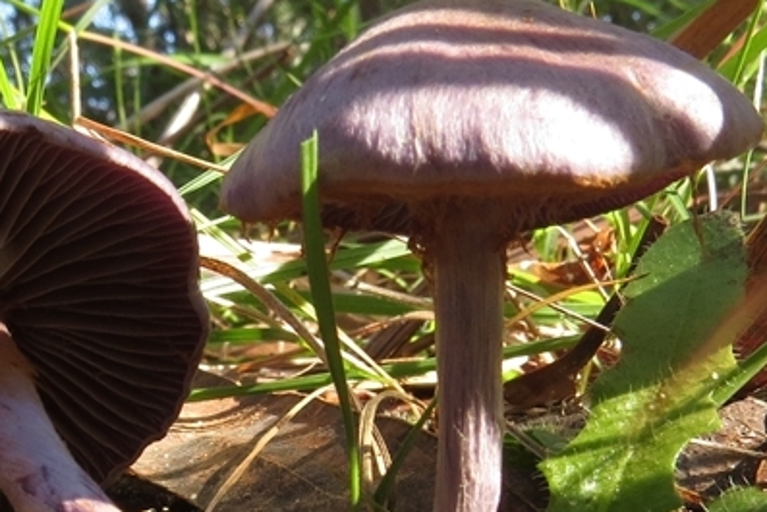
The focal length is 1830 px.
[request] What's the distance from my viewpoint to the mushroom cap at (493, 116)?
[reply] 0.141 metres
